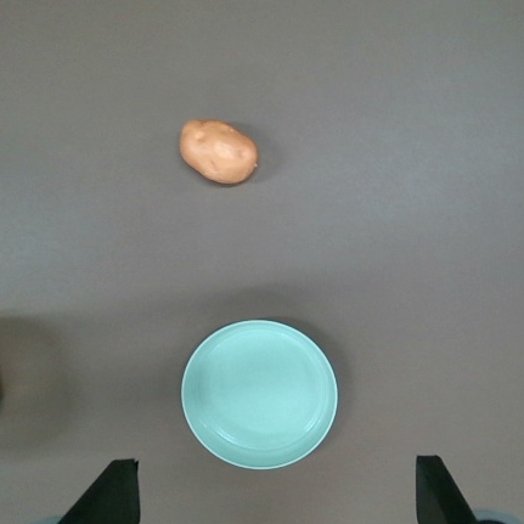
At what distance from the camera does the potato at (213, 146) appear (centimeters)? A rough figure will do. In camera coordinates, the potato at (213, 146) has a depth of 53 centimeters.
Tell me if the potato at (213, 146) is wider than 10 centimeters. no
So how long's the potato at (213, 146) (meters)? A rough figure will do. The estimated length of the potato at (213, 146) is 0.09 meters.
